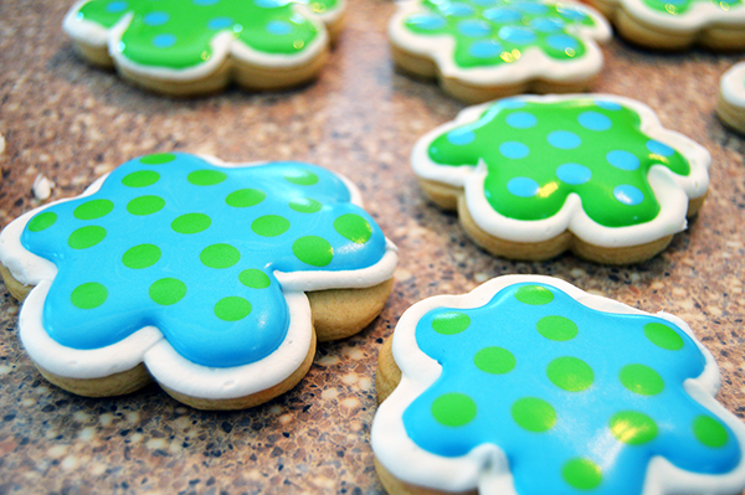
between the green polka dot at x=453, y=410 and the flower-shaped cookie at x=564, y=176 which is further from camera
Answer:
The flower-shaped cookie
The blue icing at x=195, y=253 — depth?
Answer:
Around 22.1 centimetres
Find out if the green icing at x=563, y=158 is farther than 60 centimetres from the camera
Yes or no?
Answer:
No
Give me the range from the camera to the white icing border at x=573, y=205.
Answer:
Around 24.3 centimetres
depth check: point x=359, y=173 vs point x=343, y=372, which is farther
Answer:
Point x=359, y=173
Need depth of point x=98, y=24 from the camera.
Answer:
Around 29.9 centimetres
